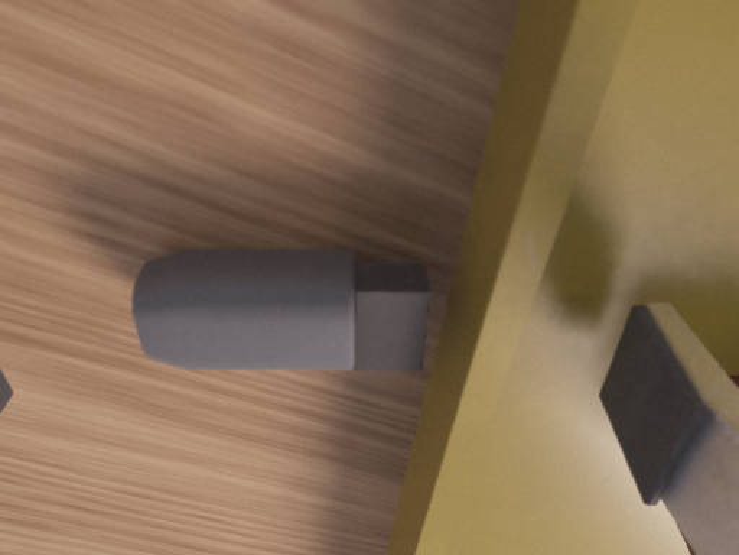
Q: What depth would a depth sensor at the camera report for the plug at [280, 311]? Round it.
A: Around 8 centimeters.
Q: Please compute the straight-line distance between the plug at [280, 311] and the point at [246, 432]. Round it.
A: Roughly 5 centimeters.
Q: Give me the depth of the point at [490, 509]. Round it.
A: Its depth is about 13 centimeters.
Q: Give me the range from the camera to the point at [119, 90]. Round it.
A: Approximately 8 centimeters.
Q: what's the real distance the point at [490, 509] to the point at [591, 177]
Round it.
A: 8 centimeters or so.
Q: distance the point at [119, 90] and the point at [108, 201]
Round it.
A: The distance is about 2 centimeters.
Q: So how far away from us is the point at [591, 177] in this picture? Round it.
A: It's 8 centimeters away.
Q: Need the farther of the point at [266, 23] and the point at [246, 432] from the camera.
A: The point at [246, 432] lies farther out.
